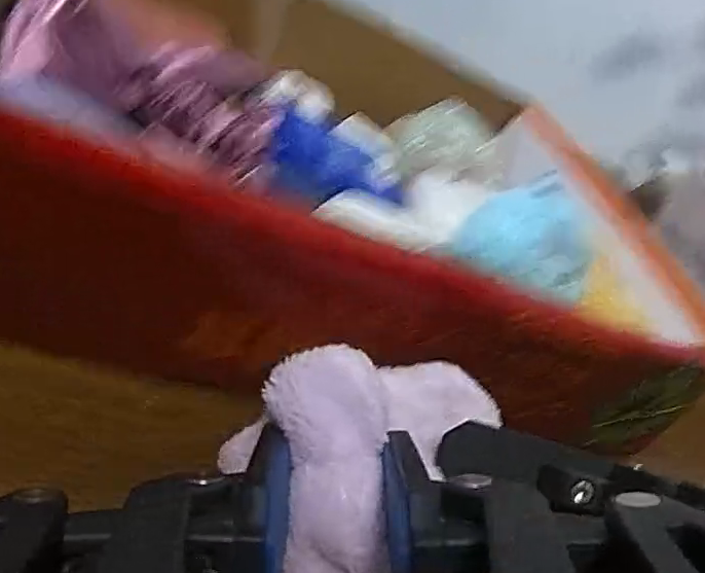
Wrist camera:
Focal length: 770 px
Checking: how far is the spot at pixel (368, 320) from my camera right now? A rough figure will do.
22 cm from the camera.
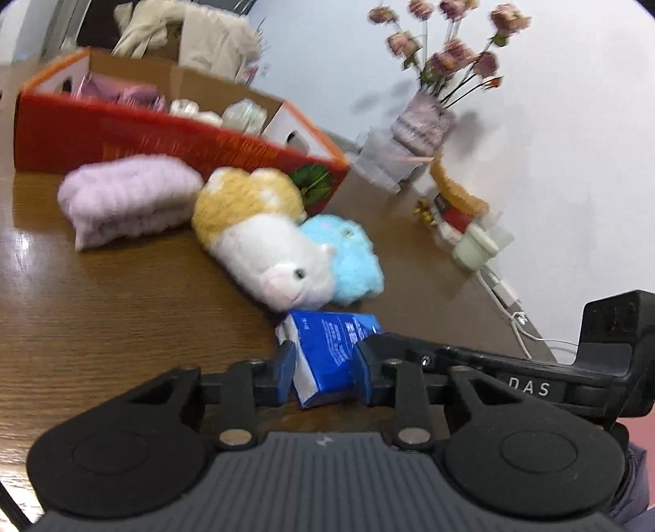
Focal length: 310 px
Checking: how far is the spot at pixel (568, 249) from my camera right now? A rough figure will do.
51 cm from the camera.
